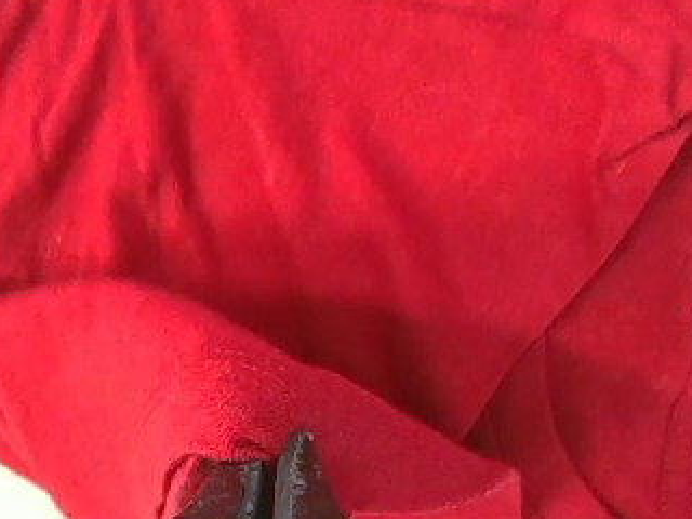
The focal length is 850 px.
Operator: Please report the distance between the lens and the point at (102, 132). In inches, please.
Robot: ~10.6 inches.
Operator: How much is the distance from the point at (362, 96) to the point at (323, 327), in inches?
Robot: ~2.7 inches.
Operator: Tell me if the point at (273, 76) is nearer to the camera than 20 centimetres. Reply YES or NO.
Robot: NO.
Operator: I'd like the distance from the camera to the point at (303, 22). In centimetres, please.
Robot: ~25.0 centimetres.
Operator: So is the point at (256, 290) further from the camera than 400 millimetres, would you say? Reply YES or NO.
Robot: NO.
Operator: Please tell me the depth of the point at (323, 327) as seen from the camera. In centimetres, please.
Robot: ~26.1 centimetres.
